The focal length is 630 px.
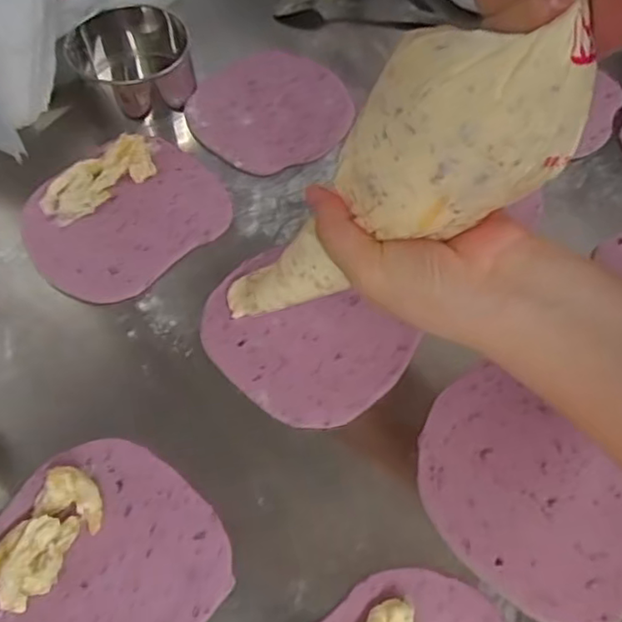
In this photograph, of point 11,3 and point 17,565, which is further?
point 11,3

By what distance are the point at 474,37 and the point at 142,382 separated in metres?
0.279

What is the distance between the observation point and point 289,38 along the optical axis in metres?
0.605

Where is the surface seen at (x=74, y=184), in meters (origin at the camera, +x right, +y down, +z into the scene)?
(-0.174, -0.093, 0.464)

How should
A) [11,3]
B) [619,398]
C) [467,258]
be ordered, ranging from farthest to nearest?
[11,3] > [467,258] > [619,398]

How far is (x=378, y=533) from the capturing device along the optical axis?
358 millimetres

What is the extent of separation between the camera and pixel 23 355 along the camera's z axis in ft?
1.336

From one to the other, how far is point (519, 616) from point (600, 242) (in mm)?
269

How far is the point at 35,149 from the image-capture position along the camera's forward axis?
0.527 meters

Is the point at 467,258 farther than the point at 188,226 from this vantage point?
No

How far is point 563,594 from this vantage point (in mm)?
337

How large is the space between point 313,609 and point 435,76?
0.879ft

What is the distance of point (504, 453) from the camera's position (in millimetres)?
378

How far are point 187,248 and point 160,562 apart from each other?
214 mm

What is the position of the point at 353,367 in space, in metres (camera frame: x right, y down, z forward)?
(0.027, 0.036, 0.402)

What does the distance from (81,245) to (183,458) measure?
0.177 meters

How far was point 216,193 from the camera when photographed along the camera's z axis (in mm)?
483

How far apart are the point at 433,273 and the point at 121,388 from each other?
218mm

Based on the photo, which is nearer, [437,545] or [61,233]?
[437,545]

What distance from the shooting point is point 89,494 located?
348mm

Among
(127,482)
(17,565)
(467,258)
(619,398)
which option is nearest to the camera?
(619,398)

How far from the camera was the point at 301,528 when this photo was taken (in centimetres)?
35.8

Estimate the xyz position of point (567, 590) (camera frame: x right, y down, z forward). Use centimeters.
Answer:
(13.8, 15.0, 33.8)
